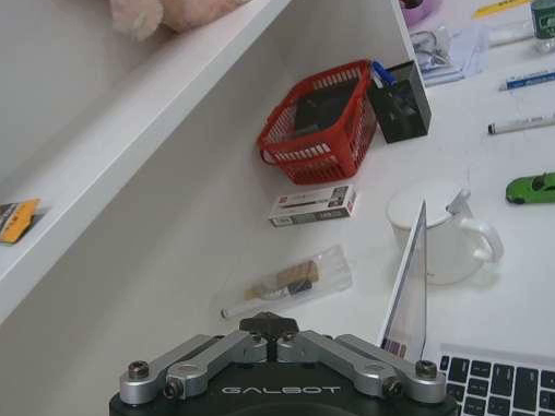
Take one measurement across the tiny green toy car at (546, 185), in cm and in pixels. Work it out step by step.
Real size: about 3.6 cm
Edges: (546, 173), (548, 204)
Apparent size = sqrt((548 - 546)^2 + (204 - 173)^2) = 31 px
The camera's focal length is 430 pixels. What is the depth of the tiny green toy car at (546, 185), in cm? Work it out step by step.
Depth = focal length * real size / apparent size = 430 * 3.6 / 31 = 49.9 cm
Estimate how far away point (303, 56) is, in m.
0.871
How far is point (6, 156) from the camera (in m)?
0.466
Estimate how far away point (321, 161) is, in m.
0.736
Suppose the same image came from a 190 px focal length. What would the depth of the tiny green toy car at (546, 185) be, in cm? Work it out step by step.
Depth = focal length * real size / apparent size = 190 * 3.6 / 31 = 22.1 cm
